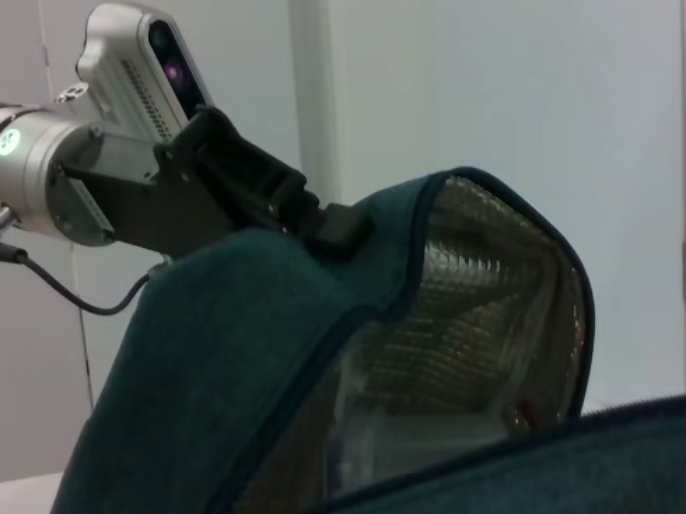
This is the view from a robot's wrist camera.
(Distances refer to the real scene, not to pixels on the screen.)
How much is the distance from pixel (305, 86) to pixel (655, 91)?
693 mm

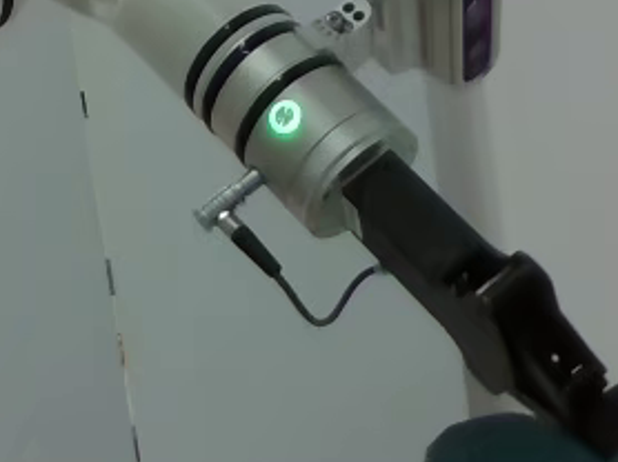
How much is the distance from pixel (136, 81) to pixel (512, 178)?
481 mm

